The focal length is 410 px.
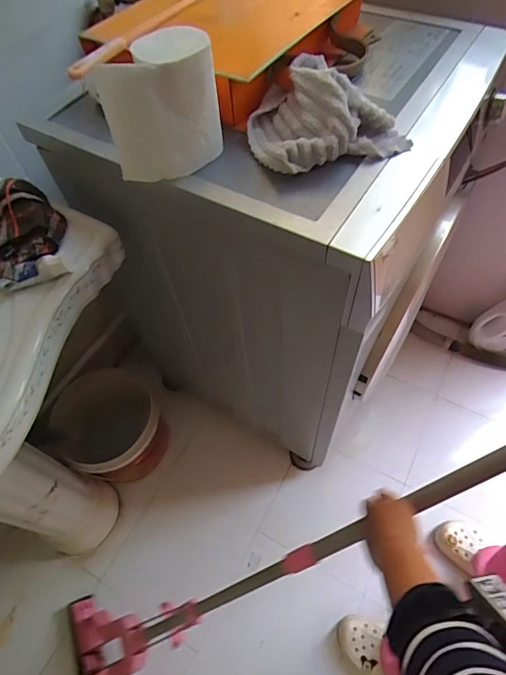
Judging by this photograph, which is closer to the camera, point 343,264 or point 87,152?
point 343,264

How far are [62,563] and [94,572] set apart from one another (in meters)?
0.089

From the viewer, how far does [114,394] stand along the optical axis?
1167 millimetres

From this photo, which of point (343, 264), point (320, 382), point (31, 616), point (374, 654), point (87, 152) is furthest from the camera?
point (31, 616)

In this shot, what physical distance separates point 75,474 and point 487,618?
0.945 metres

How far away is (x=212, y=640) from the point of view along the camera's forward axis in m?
0.973

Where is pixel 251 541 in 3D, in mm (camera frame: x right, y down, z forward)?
(-5, 544, 1105)

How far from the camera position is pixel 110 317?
121.5 centimetres

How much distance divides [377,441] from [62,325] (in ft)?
3.075

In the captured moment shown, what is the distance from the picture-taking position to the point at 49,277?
571 mm

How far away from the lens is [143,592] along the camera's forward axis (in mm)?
1030

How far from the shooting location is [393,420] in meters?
1.230

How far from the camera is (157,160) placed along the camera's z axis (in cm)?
53.3

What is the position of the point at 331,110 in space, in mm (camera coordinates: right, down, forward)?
(97, -279, 511)

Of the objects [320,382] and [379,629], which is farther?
[379,629]

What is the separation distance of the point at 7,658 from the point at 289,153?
1277 mm

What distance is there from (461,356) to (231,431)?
79.0 centimetres

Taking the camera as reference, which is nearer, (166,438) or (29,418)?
(29,418)

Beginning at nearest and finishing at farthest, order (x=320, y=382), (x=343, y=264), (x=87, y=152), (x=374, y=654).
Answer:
(x=343, y=264), (x=87, y=152), (x=320, y=382), (x=374, y=654)

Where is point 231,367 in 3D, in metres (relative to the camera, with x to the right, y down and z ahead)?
(-0.048, 0.068, 0.930)

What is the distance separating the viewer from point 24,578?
1.102 meters

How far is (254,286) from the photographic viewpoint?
0.650m

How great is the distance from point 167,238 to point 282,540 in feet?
2.796
